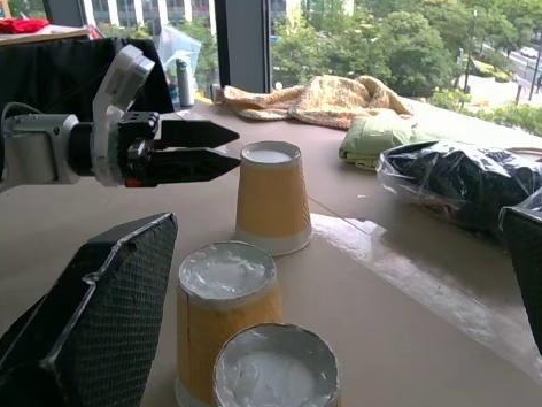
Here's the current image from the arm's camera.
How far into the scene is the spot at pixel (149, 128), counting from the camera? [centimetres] About 37.0 centimetres.
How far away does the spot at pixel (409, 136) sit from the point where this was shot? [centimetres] About 57.2 centimetres.
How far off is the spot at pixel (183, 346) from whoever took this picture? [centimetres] About 26.1 centimetres.
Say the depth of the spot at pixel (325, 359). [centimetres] About 18.1 centimetres.
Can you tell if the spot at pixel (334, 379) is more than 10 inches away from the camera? No.
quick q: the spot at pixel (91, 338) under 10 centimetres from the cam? Yes.
